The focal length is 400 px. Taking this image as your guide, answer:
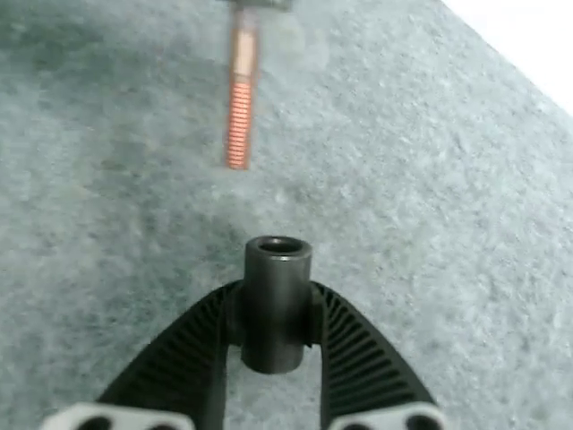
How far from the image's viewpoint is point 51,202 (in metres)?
0.175

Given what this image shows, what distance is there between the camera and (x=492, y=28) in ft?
1.306

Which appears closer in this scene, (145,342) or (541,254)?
(145,342)

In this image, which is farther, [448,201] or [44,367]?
[448,201]

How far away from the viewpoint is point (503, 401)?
0.202 m

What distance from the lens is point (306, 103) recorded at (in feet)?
0.869

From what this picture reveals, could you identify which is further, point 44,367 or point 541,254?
point 541,254

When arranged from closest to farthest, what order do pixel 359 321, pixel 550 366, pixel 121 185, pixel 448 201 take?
1. pixel 359 321
2. pixel 121 185
3. pixel 550 366
4. pixel 448 201

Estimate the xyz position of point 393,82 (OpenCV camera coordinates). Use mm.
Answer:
(74, -102, 312)

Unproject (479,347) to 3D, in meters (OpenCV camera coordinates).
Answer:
(0.096, 0.069, 0.213)

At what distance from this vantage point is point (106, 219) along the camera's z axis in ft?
0.590

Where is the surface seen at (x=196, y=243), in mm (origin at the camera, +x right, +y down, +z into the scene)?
(-47, 13, 188)

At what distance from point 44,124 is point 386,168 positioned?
190mm

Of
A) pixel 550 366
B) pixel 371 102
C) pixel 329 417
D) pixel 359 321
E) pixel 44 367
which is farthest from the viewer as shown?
pixel 371 102

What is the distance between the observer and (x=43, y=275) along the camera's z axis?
0.524ft

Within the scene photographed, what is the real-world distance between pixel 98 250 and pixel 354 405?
134 mm

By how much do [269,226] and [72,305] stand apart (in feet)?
0.304

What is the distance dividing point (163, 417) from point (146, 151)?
15.8 centimetres

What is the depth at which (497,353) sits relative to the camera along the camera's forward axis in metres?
0.215

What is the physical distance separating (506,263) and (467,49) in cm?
22.9

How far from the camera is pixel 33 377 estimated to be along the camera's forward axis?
142mm

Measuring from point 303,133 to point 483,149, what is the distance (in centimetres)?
15.0

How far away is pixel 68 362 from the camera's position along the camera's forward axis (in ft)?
0.486
